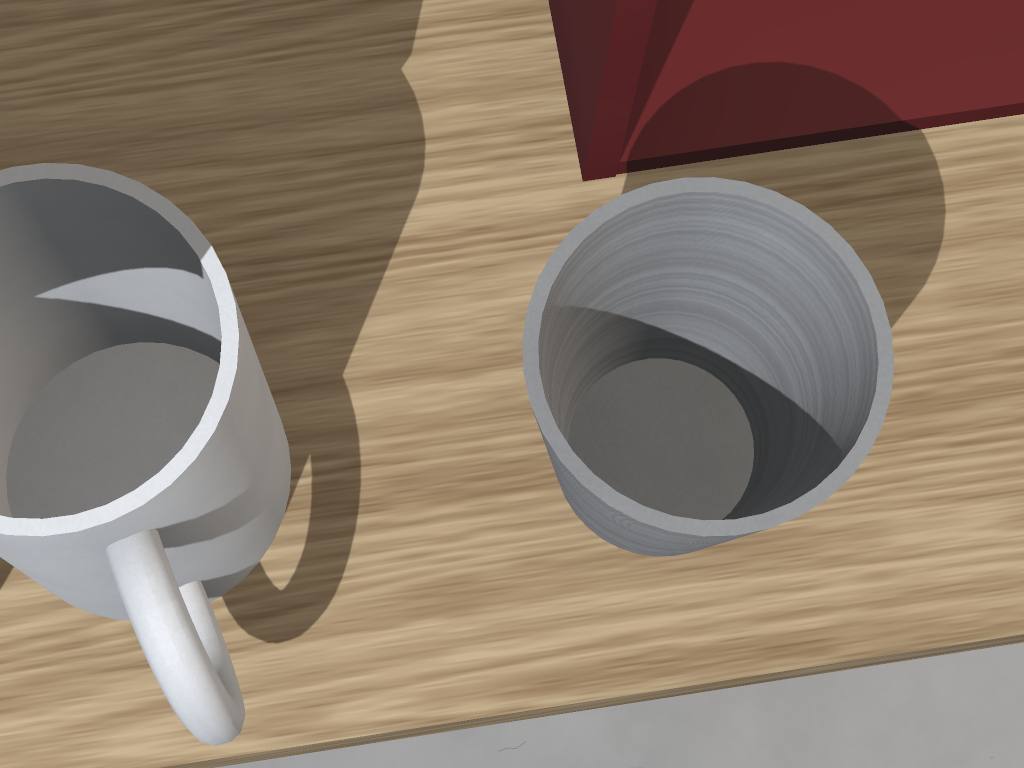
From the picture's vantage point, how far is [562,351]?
15.36 inches

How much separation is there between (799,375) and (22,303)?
16.3 centimetres

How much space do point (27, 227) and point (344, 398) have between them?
105mm

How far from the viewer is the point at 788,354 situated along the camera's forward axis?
1.310 feet

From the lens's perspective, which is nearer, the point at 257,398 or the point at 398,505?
the point at 257,398

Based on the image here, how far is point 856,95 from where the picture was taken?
45.2cm

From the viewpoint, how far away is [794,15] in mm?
457

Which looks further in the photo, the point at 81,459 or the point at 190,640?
the point at 81,459

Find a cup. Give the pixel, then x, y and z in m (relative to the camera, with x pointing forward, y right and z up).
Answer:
(704, 364), at (0.435, 0.045, 0.005)

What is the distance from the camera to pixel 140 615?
32.8 centimetres

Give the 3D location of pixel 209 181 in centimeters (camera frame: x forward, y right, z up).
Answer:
(45.0, -7.3, 4.9)

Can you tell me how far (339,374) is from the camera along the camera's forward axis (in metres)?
0.44

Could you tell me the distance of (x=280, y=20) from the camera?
0.46 metres

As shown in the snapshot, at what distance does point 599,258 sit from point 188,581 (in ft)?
0.36

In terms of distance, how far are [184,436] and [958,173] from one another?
0.646ft

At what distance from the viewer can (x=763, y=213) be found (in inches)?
14.33

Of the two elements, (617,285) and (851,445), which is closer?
(851,445)

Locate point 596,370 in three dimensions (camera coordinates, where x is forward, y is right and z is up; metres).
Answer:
(0.429, 0.019, 0.003)
